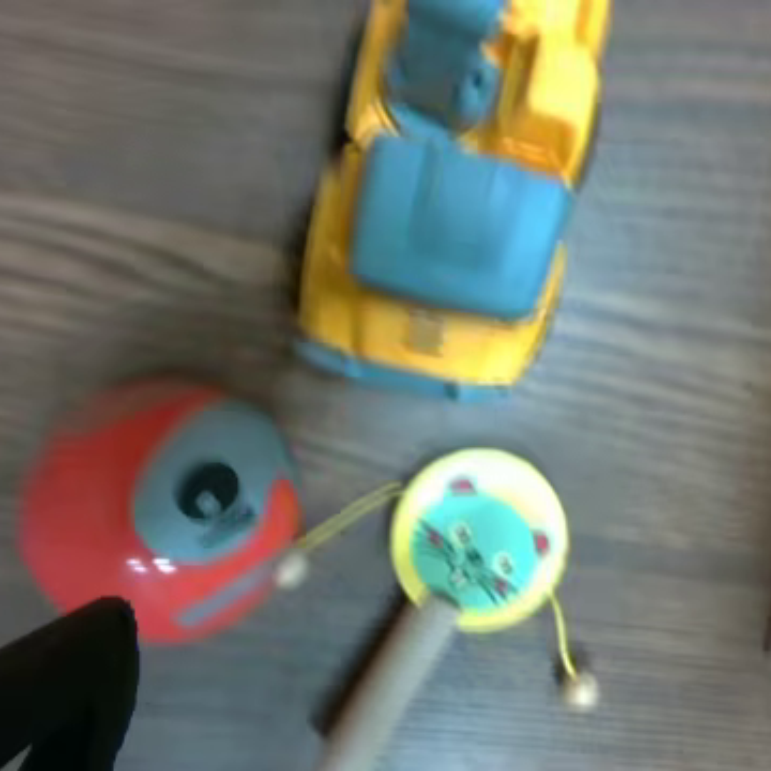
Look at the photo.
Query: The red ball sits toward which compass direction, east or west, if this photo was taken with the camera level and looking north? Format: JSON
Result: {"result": "west"}
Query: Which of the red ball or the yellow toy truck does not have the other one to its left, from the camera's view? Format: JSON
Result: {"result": "the red ball"}
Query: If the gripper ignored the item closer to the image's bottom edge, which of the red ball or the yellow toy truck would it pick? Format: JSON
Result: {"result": "the yellow toy truck"}
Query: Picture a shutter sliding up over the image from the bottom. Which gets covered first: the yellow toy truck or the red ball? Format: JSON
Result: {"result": "the red ball"}
